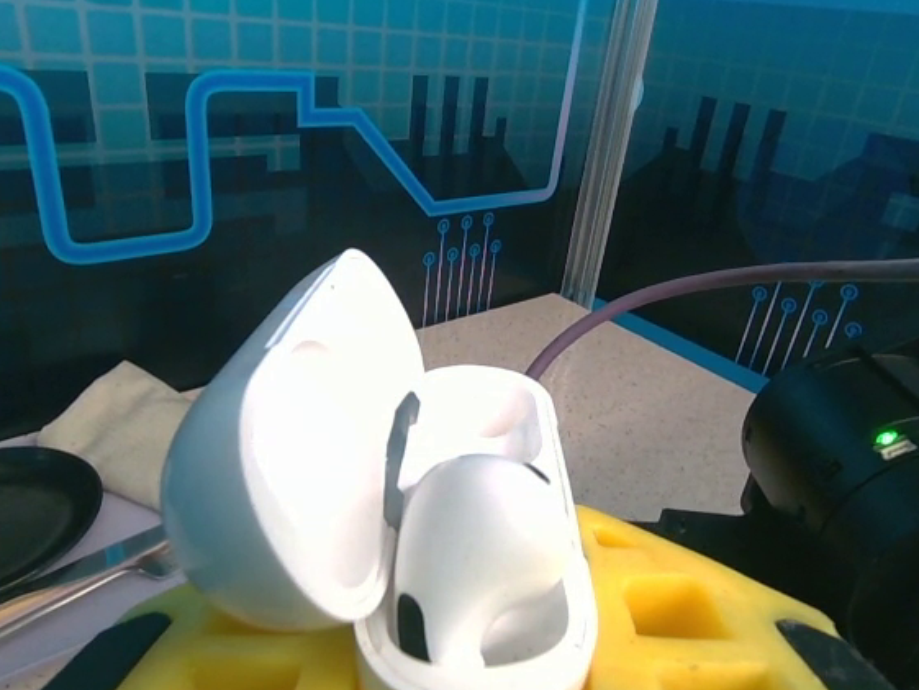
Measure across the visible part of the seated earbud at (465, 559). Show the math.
True size ~ 1.5 cm
Edges: (396, 552), (564, 570)
Size in pixels = sqrt((564 - 396)**2 + (570 - 552)**2) = 169 px
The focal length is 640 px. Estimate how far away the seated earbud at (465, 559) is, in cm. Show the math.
Depth = focal length * true size / size in pixels = 640 * 1.5 / 169 = 5.7 cm
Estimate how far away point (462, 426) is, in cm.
9.1
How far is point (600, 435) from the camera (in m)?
0.622
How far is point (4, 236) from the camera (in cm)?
47.6
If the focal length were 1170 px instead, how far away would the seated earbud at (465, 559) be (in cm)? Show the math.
Depth = focal length * true size / size in pixels = 1170 * 1.5 / 169 = 10.4 cm
